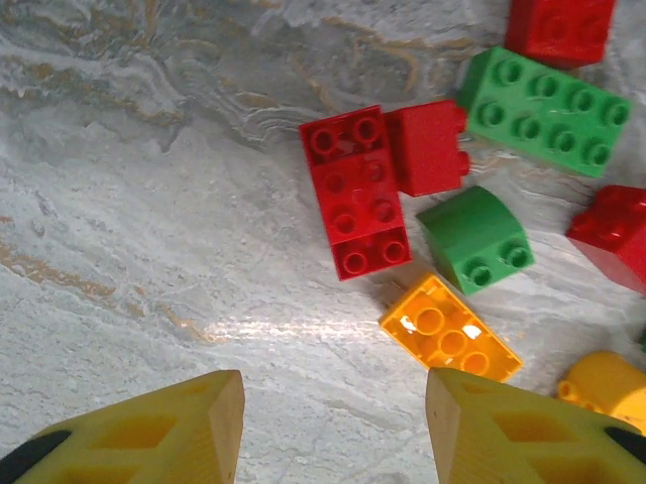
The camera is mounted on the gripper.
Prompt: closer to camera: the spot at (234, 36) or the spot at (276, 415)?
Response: the spot at (234, 36)

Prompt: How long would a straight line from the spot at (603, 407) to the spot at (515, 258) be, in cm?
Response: roughly 9.2 cm

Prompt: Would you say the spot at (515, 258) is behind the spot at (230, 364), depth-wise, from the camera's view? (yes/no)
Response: no

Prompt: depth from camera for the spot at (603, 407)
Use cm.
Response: roughly 18.2 cm

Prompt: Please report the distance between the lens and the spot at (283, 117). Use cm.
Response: roughly 16.2 cm

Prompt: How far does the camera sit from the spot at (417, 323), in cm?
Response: roughly 16.8 cm

